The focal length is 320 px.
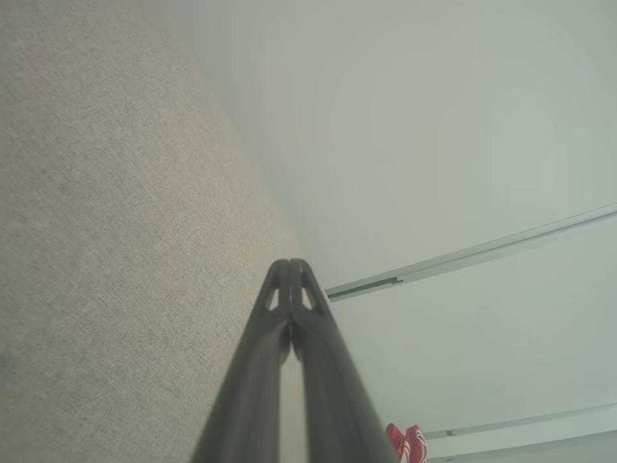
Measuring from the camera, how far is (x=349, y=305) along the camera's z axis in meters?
1.042

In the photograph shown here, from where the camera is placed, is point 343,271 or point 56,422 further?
point 343,271

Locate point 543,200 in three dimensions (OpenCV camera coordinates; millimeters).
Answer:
(626, -83, 848)

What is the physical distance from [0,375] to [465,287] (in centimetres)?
110.0

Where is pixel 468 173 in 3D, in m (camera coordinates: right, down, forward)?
(0.406, -0.146, 0.814)

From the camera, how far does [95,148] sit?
19.5cm

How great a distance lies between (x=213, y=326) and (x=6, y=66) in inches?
8.14

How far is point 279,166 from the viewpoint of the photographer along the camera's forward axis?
31.66 inches

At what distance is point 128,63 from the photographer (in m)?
0.258

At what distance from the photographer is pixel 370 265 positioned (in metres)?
0.960

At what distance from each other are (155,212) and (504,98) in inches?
31.03

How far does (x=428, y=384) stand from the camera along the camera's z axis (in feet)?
4.065

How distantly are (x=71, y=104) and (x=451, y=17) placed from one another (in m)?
0.717

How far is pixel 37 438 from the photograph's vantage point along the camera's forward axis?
12.4 cm

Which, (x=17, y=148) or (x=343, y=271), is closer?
(x=17, y=148)

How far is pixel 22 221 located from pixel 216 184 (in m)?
0.194

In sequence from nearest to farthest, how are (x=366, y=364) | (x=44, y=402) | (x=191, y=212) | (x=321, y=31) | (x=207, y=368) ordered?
(x=44, y=402) < (x=207, y=368) < (x=191, y=212) < (x=321, y=31) < (x=366, y=364)

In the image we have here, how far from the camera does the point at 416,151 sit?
78.5 cm

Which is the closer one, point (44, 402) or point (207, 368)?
point (44, 402)

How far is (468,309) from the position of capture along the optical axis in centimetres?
105.5

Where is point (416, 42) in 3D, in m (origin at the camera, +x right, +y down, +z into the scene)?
(0.224, -0.392, 0.667)

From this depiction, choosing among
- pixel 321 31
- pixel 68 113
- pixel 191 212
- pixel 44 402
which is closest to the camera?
pixel 44 402

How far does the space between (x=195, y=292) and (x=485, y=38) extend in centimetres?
75.8
